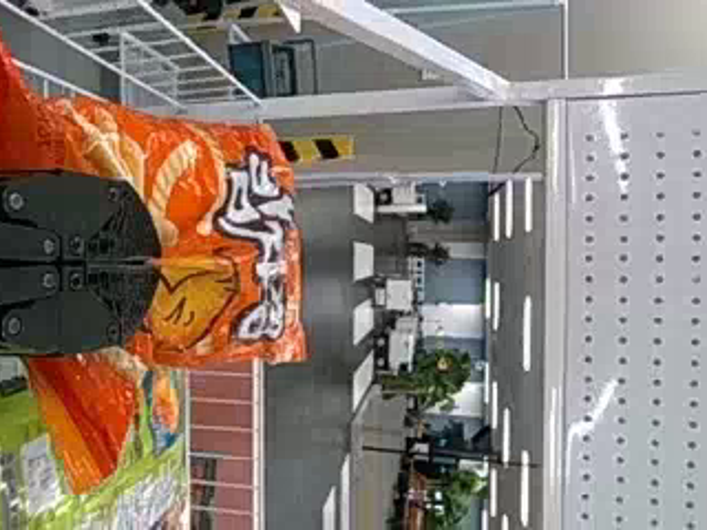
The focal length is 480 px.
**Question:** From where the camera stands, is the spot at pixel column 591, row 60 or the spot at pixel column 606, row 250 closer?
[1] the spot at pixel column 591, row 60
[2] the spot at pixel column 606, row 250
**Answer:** 2

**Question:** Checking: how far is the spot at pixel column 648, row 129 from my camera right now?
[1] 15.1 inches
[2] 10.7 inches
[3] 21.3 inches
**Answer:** 1

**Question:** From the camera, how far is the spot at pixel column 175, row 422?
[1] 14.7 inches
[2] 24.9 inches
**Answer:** 1

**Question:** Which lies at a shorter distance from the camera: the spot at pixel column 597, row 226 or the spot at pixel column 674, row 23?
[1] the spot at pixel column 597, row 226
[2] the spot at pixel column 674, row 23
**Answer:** 1

